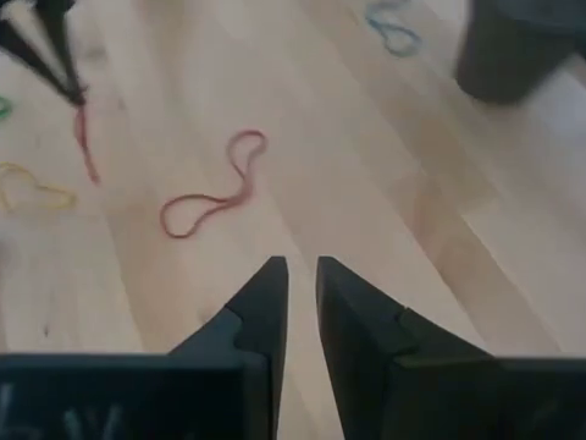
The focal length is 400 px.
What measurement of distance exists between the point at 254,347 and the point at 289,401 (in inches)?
9.40

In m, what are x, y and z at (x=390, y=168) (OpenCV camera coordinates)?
(0.089, -0.048, 0.376)

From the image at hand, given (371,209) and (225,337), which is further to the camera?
(371,209)

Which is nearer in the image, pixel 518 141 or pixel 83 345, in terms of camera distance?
pixel 83 345

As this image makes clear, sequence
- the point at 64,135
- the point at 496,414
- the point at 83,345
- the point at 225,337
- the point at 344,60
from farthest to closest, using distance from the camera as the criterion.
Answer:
1. the point at 344,60
2. the point at 64,135
3. the point at 83,345
4. the point at 225,337
5. the point at 496,414

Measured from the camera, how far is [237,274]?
317mm

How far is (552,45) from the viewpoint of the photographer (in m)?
0.340

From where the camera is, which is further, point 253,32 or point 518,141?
point 253,32

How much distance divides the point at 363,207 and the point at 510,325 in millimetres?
143

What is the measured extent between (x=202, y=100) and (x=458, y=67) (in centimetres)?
26.8

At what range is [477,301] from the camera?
12.51 inches

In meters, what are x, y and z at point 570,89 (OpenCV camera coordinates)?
(0.287, -0.135, 0.434)

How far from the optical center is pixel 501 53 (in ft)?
1.191

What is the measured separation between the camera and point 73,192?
0.346m

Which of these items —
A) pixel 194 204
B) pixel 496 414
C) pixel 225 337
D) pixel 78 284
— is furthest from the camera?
pixel 194 204

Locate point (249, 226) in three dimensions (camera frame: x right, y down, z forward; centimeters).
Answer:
(-3.8, 0.6, 33.8)

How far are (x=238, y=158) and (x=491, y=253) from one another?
0.763 feet

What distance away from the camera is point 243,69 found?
1.416 ft

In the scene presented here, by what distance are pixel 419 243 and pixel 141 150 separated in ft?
0.876

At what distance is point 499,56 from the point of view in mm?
367

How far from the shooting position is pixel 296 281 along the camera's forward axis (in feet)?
1.041

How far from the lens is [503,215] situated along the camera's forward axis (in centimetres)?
35.6

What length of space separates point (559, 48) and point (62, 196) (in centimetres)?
44.3
